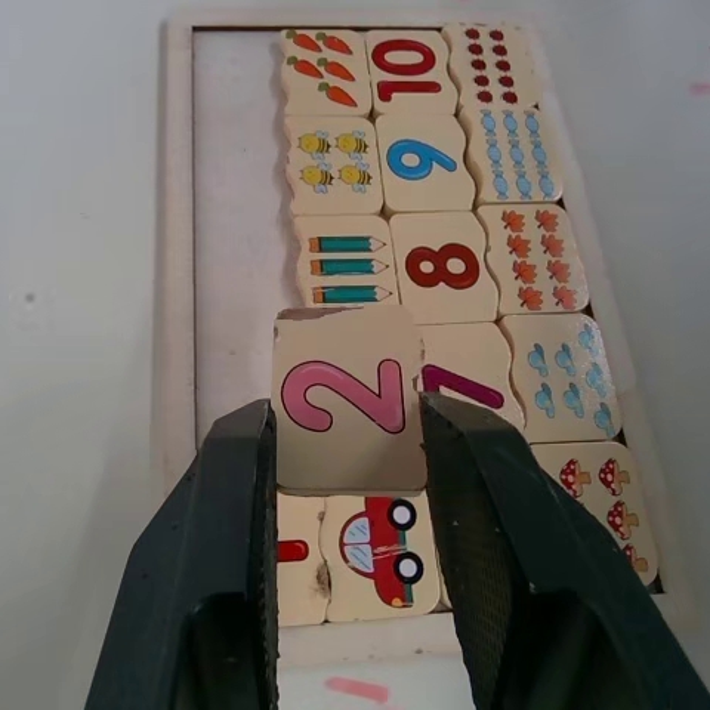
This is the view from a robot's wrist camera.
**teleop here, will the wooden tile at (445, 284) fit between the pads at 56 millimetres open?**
Yep.

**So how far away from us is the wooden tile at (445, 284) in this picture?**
Approx. 162 millimetres.

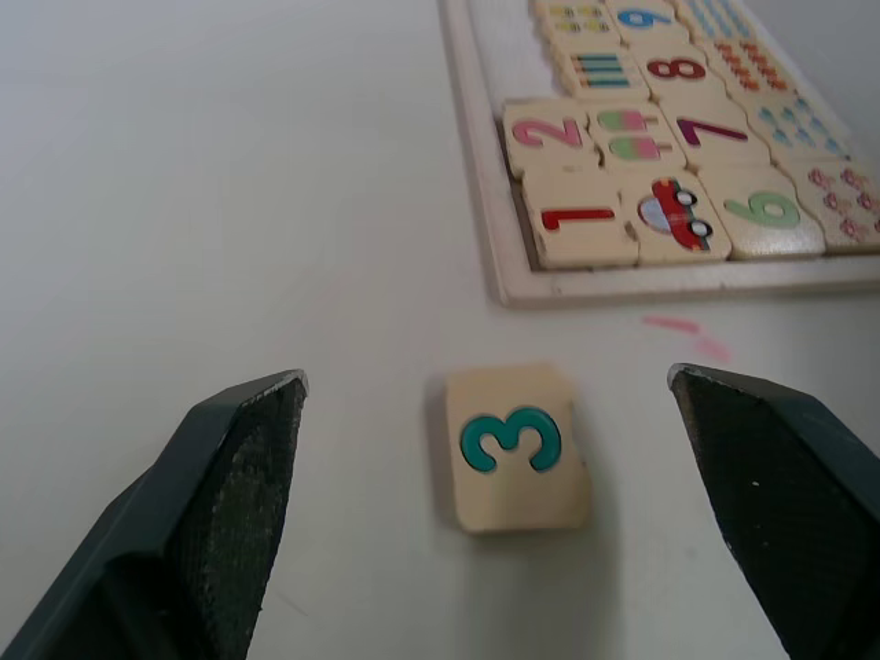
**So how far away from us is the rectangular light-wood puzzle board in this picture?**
Approx. 164 millimetres.

